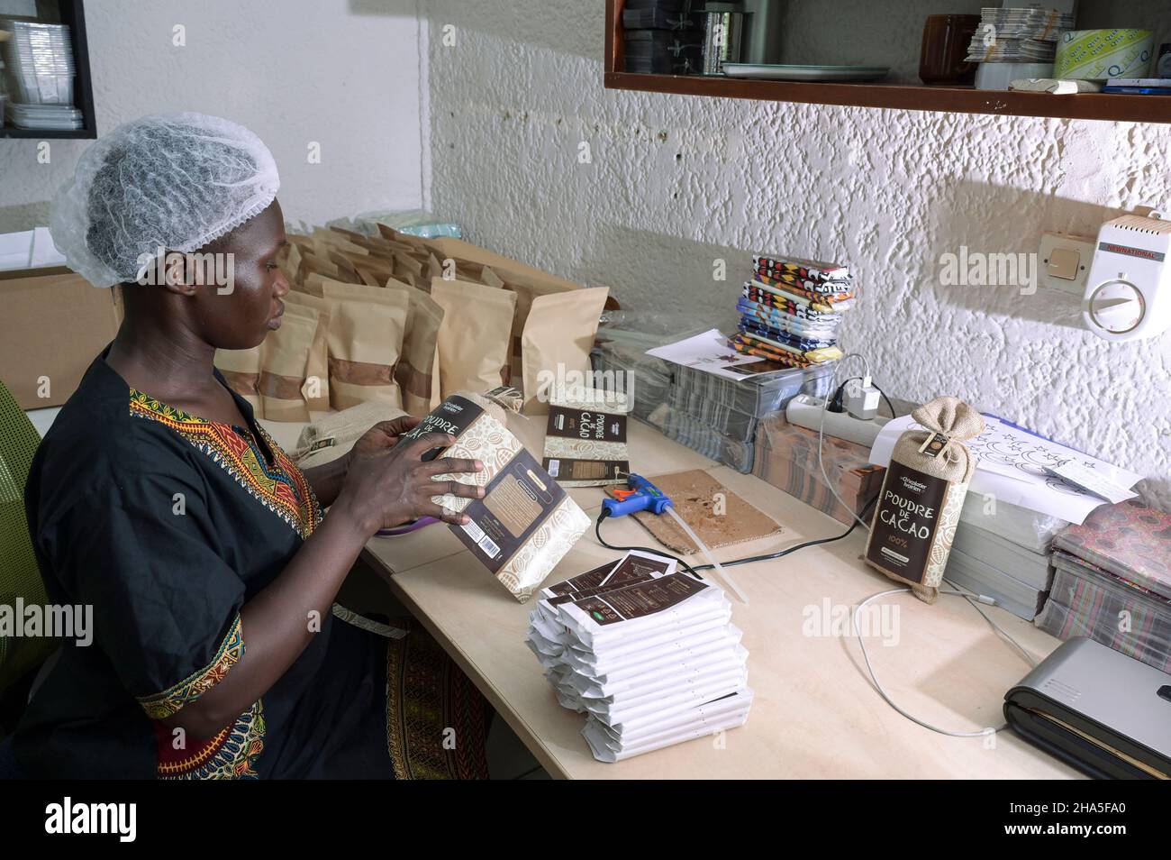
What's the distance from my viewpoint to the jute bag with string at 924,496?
1.35 m
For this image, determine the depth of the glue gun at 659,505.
1.54 m
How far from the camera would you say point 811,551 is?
1.47 m
